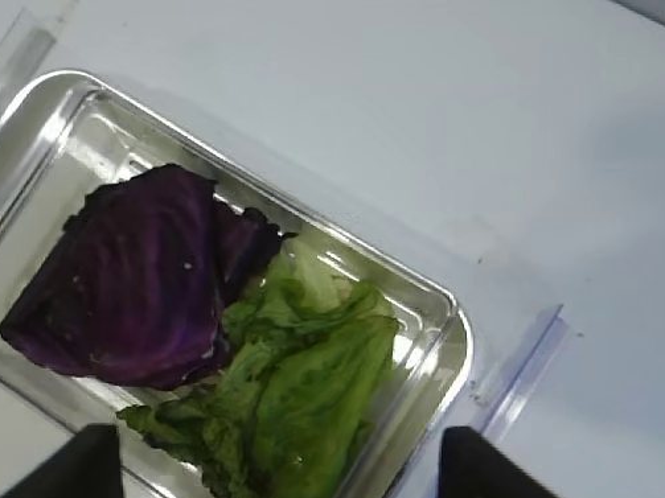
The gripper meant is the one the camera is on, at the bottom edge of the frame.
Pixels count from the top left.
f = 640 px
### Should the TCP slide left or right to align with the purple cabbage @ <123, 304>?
Aligning the TCP with the purple cabbage @ <123, 304> requires a shift to the left.

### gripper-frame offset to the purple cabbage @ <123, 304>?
In the end effector's frame, the offset from the fingertips to the purple cabbage @ <123, 304> is 0.068 m to the left, 0.033 m down and 0.164 m forward.

